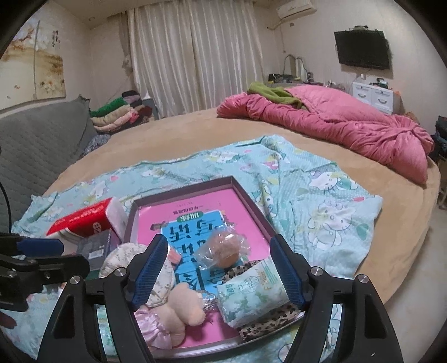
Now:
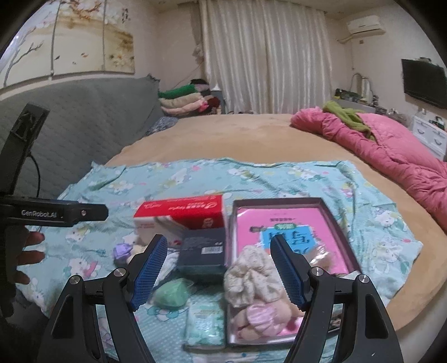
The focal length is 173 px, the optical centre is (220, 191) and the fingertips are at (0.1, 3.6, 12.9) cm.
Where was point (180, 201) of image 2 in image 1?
[79, 211]
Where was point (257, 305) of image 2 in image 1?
[140, 311]
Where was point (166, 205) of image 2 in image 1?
[68, 218]
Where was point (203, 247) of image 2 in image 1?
[90, 252]
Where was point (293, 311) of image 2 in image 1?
[181, 317]
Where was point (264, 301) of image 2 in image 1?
[147, 307]
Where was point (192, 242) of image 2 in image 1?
[83, 249]
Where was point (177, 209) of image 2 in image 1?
[74, 220]
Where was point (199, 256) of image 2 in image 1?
[86, 261]
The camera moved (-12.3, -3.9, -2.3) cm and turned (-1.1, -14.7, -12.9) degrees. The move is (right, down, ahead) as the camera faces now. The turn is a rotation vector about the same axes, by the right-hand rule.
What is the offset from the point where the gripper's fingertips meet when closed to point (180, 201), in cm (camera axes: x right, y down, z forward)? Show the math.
In image 1: (79, 211)
Lens distortion: too large to triangulate
Depth ≈ 33.3 cm
Right of the camera = (x − centre x) × depth ÷ focal length = (180 − 220) × 33.3 ÷ 173 = -7.7 cm
Down from the camera = (y − centre y) × depth ÷ focal length = (201 − 191) × 33.3 ÷ 173 = 1.9 cm
From the fingertips = (right, down, depth) − fingertips = (-7.7, 1.9, 33.3) − (0.1, 3.6, 12.9) = (-7.8, -1.7, 20.4) cm
Between the fingers? no
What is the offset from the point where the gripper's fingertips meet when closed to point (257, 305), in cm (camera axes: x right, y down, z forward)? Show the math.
In image 1: (140, 311)
Lens distortion: too large to triangulate
Depth ≈ 18.5 cm
Right of the camera ≈ 4.8 cm
Down from the camera ≈ 14.7 cm
From the fingertips = (right, down, depth) − fingertips = (4.8, 14.7, 18.5) − (0.1, 3.6, 12.9) = (4.7, 11.1, 5.6) cm
Between the fingers? no
